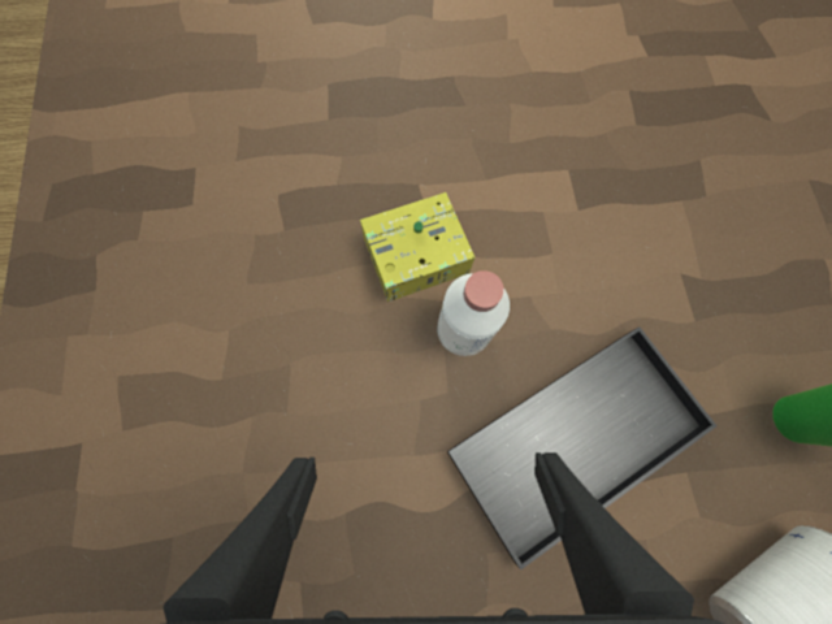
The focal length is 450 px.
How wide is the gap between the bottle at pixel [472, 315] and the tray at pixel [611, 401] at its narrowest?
About 0.064 metres
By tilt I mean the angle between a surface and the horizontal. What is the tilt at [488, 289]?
About 0 deg
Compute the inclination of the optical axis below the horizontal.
About 73 deg
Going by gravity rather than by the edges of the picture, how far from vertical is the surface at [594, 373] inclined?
About 90 deg
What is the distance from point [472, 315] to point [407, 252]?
About 0.115 metres
